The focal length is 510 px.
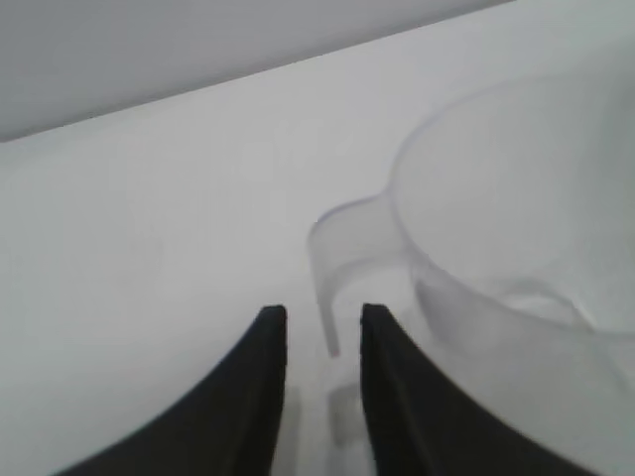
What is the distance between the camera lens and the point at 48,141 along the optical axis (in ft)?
1.105

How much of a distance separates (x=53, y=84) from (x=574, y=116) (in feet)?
1.026

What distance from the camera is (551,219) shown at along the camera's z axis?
0.217 meters

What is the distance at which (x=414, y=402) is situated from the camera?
0.261 feet

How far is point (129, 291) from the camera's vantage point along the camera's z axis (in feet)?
0.762

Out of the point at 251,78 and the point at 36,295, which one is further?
the point at 251,78

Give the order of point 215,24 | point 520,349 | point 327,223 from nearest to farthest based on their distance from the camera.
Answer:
point 520,349
point 327,223
point 215,24

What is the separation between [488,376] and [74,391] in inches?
6.16

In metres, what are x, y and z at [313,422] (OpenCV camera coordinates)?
(-0.004, 0.068, 0.175)

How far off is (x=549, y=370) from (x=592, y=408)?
0.055 feet

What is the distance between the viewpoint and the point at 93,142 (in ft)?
1.075

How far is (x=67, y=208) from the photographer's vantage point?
0.286m

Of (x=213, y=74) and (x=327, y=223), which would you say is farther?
(x=213, y=74)

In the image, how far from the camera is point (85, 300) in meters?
0.234

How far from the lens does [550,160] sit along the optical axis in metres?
0.233

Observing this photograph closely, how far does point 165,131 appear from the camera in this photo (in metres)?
0.323

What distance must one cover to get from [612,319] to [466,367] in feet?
0.187

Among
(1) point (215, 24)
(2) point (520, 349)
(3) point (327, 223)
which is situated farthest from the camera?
(1) point (215, 24)

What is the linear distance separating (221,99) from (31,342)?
7.30 inches

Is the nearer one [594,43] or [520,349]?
[520,349]

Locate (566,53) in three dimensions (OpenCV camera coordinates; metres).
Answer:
(0.135, -0.095, 0.287)

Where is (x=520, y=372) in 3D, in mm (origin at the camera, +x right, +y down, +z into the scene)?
(67, 51, 177)

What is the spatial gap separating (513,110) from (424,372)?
0.677ft
